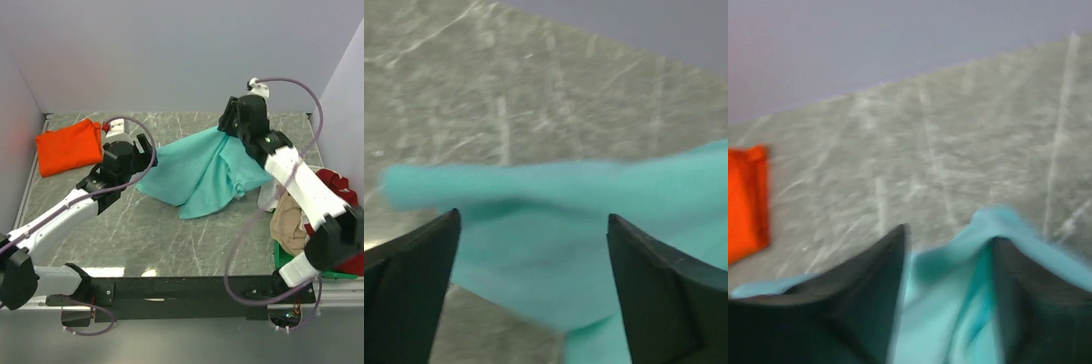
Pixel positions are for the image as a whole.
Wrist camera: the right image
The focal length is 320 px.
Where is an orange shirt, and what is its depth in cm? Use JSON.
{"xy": [729, 207], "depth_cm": 55.0}
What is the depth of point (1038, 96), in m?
0.440
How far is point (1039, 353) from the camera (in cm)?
6.4
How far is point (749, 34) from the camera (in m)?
0.441
